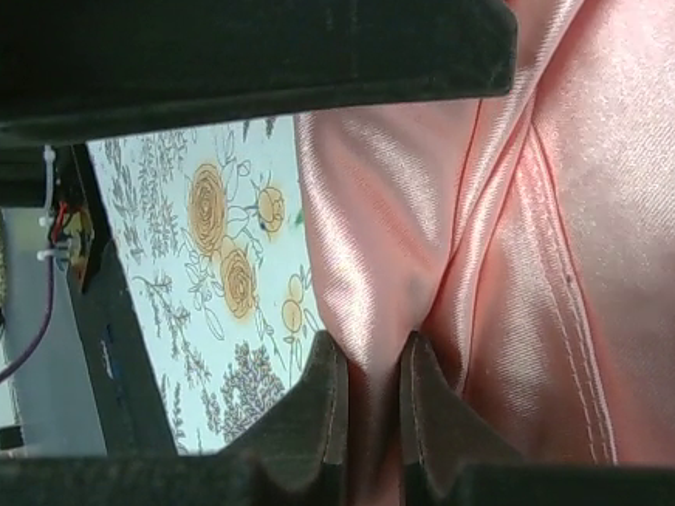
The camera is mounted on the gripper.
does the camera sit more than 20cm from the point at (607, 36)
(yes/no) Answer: no
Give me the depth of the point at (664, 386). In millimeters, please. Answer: 100mm
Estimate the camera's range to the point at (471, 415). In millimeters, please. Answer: 91mm
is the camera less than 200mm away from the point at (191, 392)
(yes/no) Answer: no
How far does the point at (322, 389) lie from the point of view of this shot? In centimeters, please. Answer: 10.5cm
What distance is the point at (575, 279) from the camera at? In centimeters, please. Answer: 11.3cm
